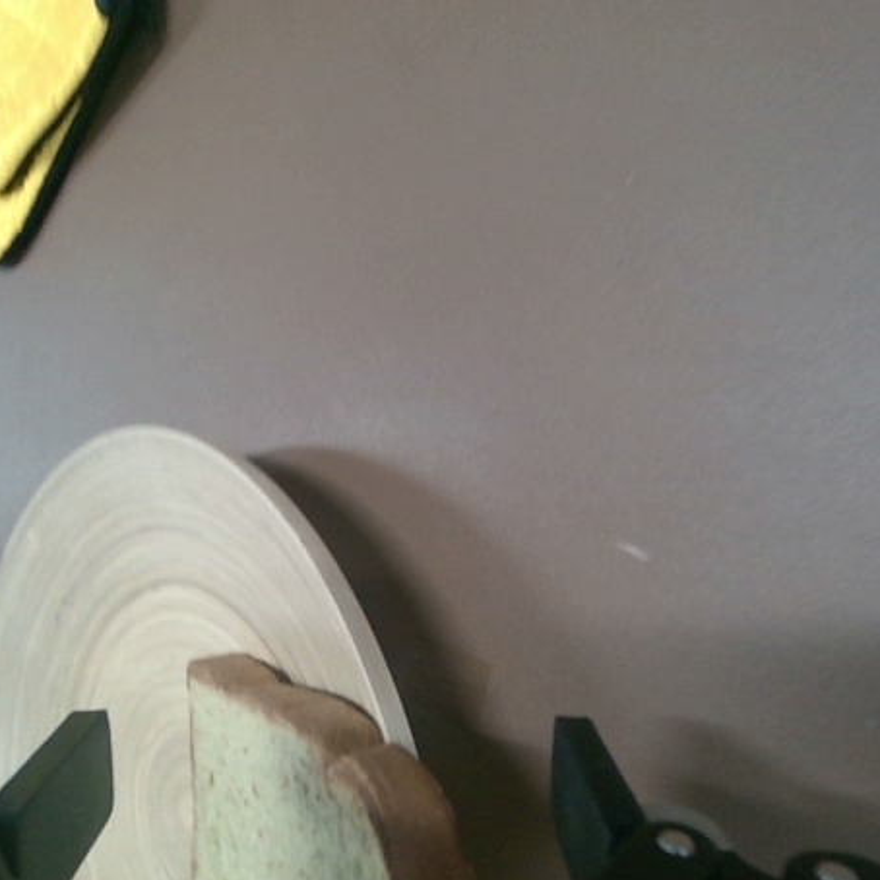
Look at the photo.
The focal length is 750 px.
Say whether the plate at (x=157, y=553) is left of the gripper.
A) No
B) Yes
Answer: B
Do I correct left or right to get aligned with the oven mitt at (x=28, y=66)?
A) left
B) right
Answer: A
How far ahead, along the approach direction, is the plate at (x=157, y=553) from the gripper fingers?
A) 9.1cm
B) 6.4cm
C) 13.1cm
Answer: C
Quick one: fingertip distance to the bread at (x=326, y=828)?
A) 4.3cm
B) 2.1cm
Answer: B
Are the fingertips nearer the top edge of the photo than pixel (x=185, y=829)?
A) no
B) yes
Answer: B
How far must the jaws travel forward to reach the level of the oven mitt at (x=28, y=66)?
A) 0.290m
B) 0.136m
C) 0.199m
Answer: A
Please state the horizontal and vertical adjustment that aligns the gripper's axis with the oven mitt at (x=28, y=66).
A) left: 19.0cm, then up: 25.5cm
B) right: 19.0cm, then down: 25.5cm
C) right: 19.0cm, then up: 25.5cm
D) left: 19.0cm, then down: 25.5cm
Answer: A
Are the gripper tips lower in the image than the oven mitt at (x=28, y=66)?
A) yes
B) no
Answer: A
